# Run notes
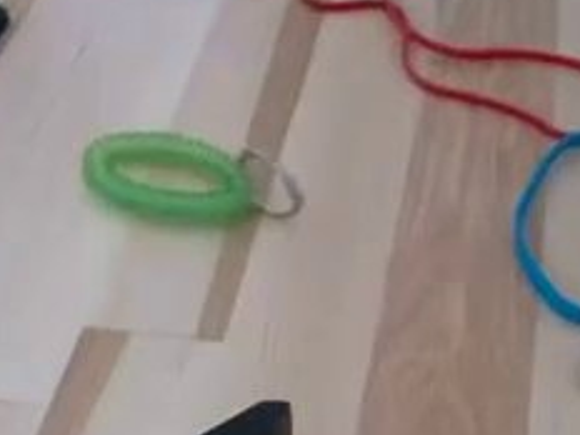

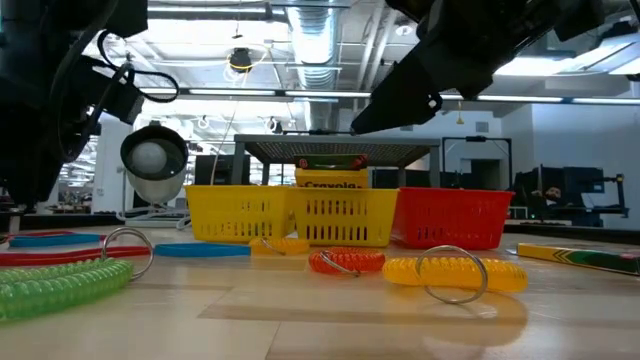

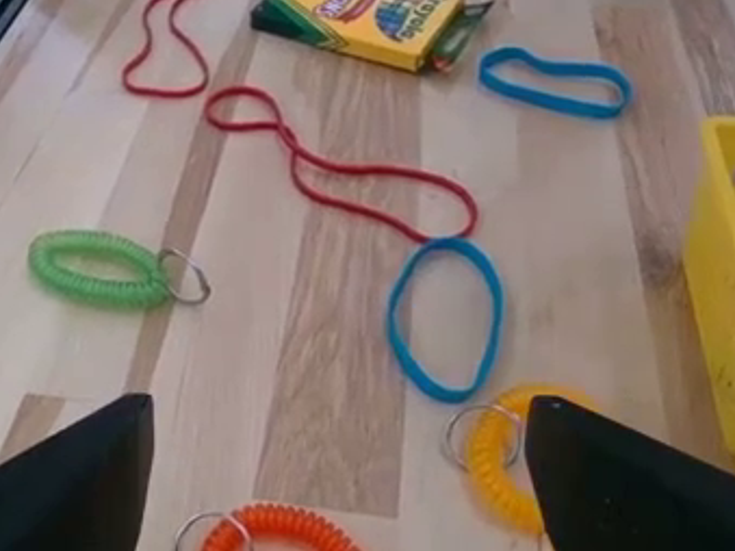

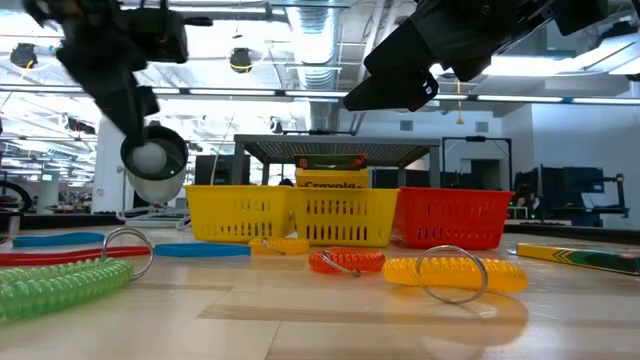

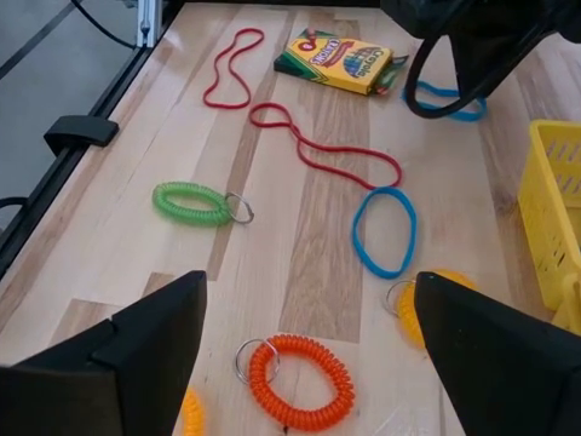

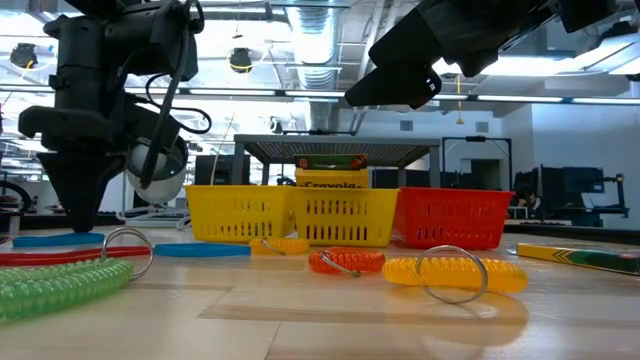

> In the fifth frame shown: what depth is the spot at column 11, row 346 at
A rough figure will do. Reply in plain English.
In camera coordinates, the spot at column 11, row 346 has a depth of 22 centimeters.
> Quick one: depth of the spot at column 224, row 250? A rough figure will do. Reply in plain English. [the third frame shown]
The spot at column 224, row 250 lies at roughly 28 centimeters from the camera.
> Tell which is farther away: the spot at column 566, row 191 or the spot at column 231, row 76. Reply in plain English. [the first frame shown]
Out of the spot at column 566, row 191 and the spot at column 231, row 76, the one further from the camera is the spot at column 231, row 76.
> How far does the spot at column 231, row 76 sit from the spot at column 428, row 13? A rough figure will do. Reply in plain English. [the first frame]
The segment joining the spot at column 428, row 13 and the spot at column 231, row 76 has a length of 8 centimeters.
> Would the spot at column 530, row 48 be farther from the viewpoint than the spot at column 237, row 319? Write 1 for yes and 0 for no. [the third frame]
1
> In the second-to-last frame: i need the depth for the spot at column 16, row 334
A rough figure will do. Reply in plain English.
The estimated depth of the spot at column 16, row 334 from the camera is 22 centimeters.
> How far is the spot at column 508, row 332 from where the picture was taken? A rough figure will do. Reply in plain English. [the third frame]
Looking through the camera, the spot at column 508, row 332 is about 27 centimeters away.
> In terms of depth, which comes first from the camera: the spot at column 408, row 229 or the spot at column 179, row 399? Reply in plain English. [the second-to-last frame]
From the camera's viewpoint, the closer of the spot at column 408, row 229 and the spot at column 179, row 399 is the spot at column 179, row 399.
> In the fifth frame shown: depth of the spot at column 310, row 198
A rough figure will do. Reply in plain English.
Relative to the camera, the spot at column 310, row 198 sits at a depth of 29 centimeters.
